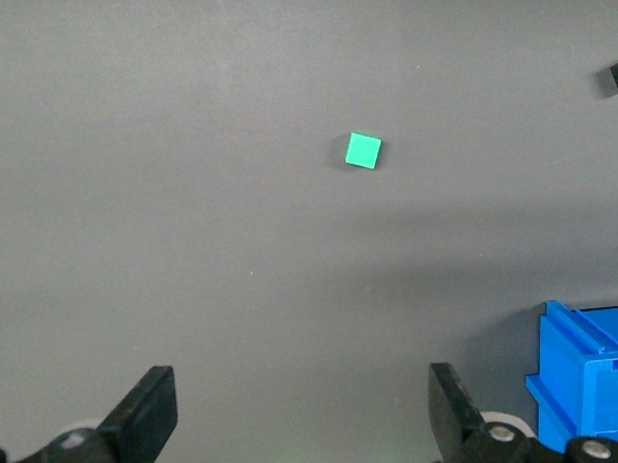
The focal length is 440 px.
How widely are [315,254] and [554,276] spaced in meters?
0.325

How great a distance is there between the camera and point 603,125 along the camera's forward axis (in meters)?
0.523

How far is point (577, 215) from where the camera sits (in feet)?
1.813

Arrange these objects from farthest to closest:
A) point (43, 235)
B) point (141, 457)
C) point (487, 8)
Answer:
point (43, 235)
point (487, 8)
point (141, 457)

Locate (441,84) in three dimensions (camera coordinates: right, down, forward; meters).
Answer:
(0.161, -0.179, 0.521)

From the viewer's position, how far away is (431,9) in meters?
0.501

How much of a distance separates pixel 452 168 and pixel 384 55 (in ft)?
0.533

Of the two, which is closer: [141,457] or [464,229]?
[141,457]

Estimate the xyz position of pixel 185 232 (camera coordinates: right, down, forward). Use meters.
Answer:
(-0.162, 0.001, 0.588)

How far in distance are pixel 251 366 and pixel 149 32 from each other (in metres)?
0.457

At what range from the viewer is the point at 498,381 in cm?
61.9

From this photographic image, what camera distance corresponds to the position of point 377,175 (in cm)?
55.5

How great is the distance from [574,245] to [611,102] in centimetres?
18.6

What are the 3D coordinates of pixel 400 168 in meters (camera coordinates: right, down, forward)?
(0.116, -0.080, 0.551)

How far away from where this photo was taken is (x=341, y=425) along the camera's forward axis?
65.2 cm

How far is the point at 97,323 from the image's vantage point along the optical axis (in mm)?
630

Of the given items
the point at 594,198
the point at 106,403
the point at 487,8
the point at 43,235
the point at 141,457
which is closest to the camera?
the point at 141,457

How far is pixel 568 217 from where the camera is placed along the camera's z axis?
21.81 inches

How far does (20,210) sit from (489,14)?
0.641 m

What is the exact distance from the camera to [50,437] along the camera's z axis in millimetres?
683

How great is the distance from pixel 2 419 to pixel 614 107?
956 millimetres

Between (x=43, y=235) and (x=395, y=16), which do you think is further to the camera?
(x=43, y=235)

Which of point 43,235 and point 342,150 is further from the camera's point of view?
point 43,235
